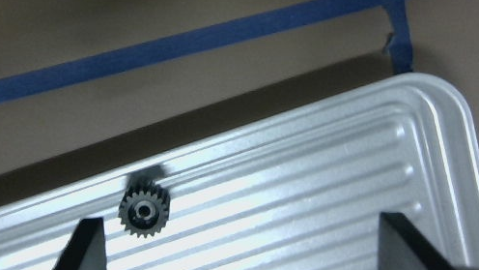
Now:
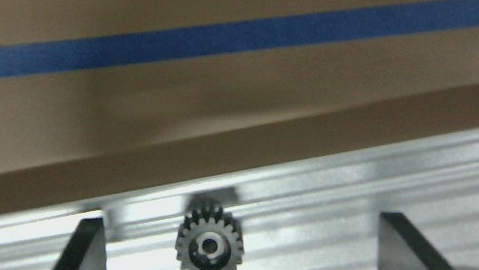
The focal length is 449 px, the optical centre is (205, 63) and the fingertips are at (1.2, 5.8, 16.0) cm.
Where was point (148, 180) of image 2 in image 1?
[95, 169]
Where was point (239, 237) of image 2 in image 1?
[163, 202]
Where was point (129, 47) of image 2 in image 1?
[63, 74]
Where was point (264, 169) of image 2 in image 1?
[177, 150]
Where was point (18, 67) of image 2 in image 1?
out of view
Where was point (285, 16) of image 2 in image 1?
[176, 34]
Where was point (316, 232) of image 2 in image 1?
[222, 190]
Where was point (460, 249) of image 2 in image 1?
[332, 187]
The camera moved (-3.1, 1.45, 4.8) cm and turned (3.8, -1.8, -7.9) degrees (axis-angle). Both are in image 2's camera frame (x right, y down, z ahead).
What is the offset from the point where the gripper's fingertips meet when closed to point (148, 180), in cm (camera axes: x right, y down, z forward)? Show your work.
Same point in image 1: (95, 169)
Lens distortion: small
Without the rotation = (95, 169) rotated by (-3.8, 1.8, 7.9) degrees = (92, 184)
Parallax in x = 92 - 148 = -56 px
Pixels from centre = 92 - 205 = -113 px
Depth = (focal length * move right - pixels from centre * move ahead) / parallax = (449 * (-3.1) - (-113) * 4.8) / (-56) = (-1391.9 - (-542.4)) / (-56) = -849.5 / (-56) = 15.2 cm
Right of the camera = (x - centre x) * depth / focal length = (148 - 205) * 15.2 / 449 = -1.9 cm
Down from the camera = (y - centre y) * depth / focal length = (180 - 63) * 15.2 / 449 = 4.0 cm
Offset = (right, down, depth) - fingertips = (-1.9, 4.0, 15.2) - (1.2, 5.8, 16.0) = (-3.1, -1.8, -0.8) cm
Would closing now pinch that exact spot? no
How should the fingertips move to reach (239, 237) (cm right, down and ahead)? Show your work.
Same point in image 1: (163, 202)
Lens distortion: small
Without the rotation = (163, 202) rotated by (-3.8, 1.8, 7.9) degrees = (155, 228)
Parallax in x = 155 - 239 = -84 px
Pixels from centre = 155 - 205 = -50 px
Depth = (focal length * move right - pixels from centre * move ahead) / parallax = (449 * (-3.1) - (-50) * 4.8) / (-84) = (-1391.9 - (-240)) / (-84) = -1151.9 / (-84) = 13.7 cm
Right of the camera = (x - centre x) * depth / focal length = (239 - 205) * 13.7 / 449 = 1.0 cm
Down from the camera = (y - centre y) * depth / focal length = (237 - 63) * 13.7 / 449 = 5.3 cm
Offset = (right, down, depth) - fingertips = (1.0, 5.3, 13.7) - (1.2, 5.8, 16.0) = (-0.2, -0.5, -2.3) cm
Would closing now pinch that exact spot? yes
